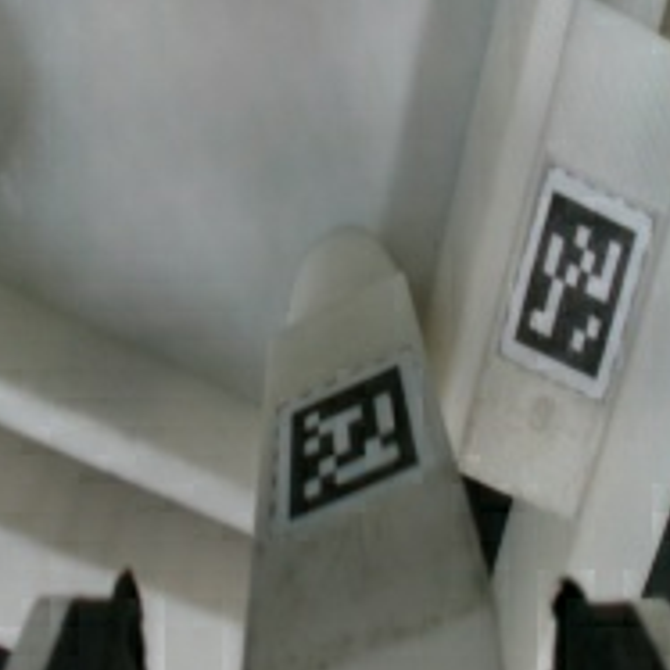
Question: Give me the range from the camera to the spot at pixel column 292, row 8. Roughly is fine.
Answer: 0.14 metres

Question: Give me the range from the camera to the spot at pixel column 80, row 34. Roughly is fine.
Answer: 0.13 metres

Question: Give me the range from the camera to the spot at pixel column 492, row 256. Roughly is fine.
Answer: 0.12 metres

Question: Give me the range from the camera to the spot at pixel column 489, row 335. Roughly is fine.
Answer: 0.13 metres

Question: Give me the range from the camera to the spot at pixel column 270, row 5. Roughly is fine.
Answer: 0.14 metres

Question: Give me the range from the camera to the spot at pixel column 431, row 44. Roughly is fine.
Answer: 0.14 metres

